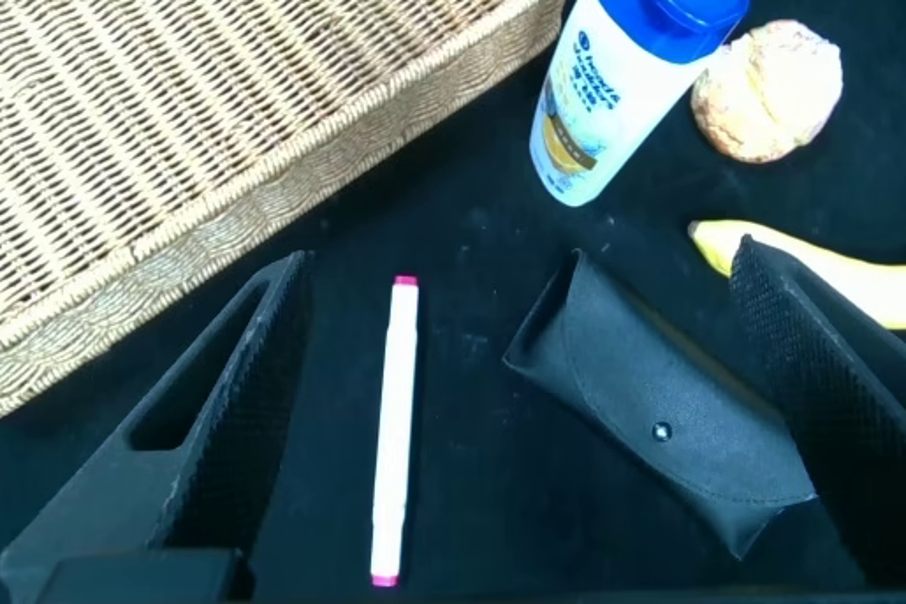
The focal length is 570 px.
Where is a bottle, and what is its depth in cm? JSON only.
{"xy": [653, 16], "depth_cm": 18.0}
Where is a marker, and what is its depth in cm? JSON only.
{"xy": [394, 421], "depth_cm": 28.9}
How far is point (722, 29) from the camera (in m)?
0.18
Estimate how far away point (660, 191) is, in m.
0.34
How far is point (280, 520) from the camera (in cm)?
28.3
